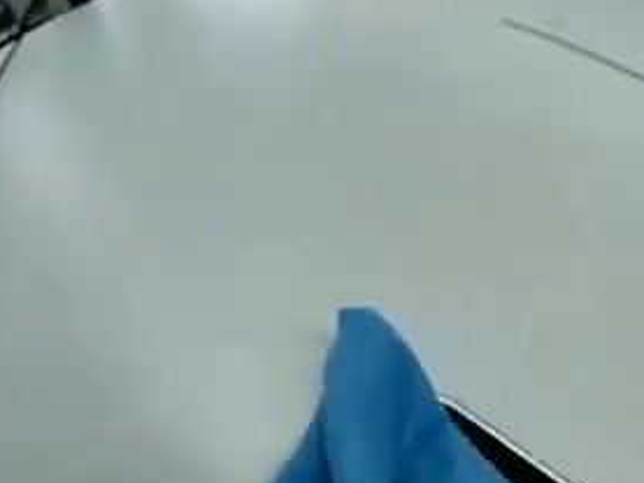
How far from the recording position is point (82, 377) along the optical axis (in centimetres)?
16.3

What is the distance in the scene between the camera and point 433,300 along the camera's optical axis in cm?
17.3

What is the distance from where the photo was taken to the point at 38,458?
14.1 cm

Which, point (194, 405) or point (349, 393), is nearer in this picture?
point (349, 393)

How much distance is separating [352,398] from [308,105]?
191 millimetres

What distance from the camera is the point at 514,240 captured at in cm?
18.9

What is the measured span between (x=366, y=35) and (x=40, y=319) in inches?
10.94

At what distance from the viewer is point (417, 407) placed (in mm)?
122

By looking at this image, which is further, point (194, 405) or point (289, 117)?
point (289, 117)

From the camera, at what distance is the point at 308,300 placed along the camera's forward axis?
178 millimetres

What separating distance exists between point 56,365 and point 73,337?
13mm

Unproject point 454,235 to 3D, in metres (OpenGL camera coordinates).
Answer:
(0.053, 0.003, -0.193)

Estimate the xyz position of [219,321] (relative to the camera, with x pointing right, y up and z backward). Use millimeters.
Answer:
(-37, -29, -175)

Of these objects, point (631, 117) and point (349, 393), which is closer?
point (349, 393)

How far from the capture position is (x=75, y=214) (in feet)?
0.742

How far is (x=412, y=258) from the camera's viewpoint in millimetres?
187

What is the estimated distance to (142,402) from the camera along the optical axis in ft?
0.506

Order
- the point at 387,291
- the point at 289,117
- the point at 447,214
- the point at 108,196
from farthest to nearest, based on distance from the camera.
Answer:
the point at 289,117 > the point at 108,196 > the point at 447,214 > the point at 387,291

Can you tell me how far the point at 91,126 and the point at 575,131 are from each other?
11.38 inches

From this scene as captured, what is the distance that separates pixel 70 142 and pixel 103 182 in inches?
2.49

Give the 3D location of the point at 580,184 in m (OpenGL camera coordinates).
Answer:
(0.122, 0.029, -0.210)

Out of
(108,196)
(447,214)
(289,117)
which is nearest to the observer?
(447,214)

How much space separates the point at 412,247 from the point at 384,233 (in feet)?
0.043
